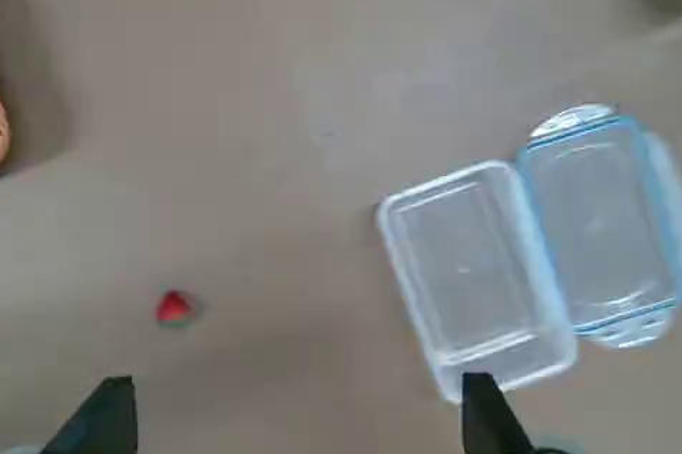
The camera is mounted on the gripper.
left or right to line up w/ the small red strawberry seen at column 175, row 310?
left
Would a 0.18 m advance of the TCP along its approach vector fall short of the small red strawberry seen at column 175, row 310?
yes
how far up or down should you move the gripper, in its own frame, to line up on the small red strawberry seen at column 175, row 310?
down: 0.115 m
